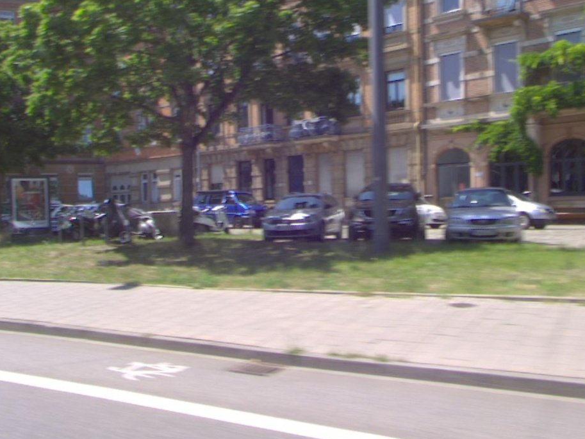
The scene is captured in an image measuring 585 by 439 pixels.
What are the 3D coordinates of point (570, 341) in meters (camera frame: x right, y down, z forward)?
(2.81, 1.19, 6.34)

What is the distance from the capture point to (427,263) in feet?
37.9

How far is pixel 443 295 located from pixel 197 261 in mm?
6850

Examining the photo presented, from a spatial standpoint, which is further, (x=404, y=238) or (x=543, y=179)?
(x=543, y=179)

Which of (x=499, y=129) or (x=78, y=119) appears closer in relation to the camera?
(x=78, y=119)

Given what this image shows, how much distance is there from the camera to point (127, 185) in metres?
45.5

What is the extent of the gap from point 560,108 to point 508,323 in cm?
1929

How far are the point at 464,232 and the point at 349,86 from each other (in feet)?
15.2

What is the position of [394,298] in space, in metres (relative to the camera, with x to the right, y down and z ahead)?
(1.46, 1.09, 9.00)

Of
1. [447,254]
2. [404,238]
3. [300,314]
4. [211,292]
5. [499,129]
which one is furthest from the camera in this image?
[499,129]

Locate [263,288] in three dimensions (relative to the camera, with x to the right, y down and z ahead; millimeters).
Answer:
(-478, 1075, 10262)

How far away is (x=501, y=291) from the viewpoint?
881 centimetres

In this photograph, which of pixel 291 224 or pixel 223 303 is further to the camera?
pixel 291 224

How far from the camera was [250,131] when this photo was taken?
35.2 m

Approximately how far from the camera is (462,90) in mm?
28019

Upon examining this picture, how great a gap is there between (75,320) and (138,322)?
98cm

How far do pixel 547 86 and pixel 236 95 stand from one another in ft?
47.7

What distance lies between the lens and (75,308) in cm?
933

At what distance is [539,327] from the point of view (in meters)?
6.89

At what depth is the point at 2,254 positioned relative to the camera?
19.1m

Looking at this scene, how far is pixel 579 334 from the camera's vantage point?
21.4 ft

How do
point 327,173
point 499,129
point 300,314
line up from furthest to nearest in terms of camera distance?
point 327,173 > point 499,129 > point 300,314

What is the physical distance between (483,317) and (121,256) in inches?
441
